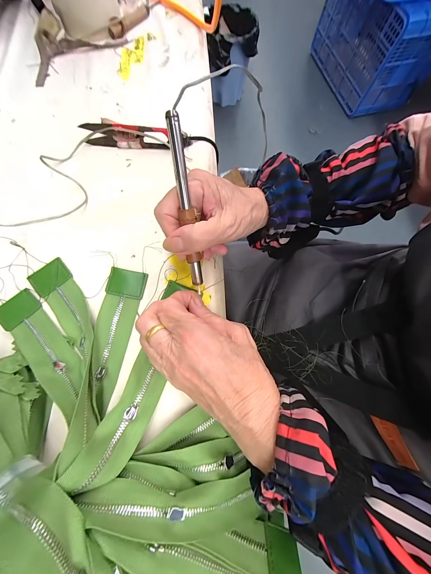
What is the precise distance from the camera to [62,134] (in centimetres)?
26.2

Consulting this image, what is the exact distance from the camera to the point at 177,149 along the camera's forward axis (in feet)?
0.50

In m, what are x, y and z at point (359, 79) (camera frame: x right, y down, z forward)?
(0.640, -0.926, 1.007)

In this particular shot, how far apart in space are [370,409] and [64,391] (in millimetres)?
301

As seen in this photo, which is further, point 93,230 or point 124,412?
point 93,230

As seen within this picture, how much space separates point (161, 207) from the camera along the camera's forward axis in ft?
0.57

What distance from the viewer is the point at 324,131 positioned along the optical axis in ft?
3.50

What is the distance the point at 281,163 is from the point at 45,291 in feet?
0.81

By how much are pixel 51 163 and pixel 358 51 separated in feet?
4.60

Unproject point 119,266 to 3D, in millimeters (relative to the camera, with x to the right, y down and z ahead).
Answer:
(-95, -20, 225)

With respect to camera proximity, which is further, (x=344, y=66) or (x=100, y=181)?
(x=344, y=66)

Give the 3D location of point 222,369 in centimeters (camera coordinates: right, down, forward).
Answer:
(0.5, 5.4, 14.9)

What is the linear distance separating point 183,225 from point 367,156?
0.22 metres

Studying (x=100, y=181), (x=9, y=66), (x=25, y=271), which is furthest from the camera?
(x=9, y=66)

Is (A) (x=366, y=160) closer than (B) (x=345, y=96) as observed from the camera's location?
Yes

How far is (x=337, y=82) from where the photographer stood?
106.8 cm

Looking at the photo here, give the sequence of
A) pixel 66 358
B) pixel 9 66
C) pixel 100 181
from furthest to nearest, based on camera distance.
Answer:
1. pixel 9 66
2. pixel 100 181
3. pixel 66 358

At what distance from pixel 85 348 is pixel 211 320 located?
0.11m

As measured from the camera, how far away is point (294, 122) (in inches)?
39.49

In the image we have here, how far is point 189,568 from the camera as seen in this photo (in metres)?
0.14

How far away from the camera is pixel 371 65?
96.1cm

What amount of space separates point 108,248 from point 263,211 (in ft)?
0.51

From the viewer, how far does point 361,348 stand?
272mm
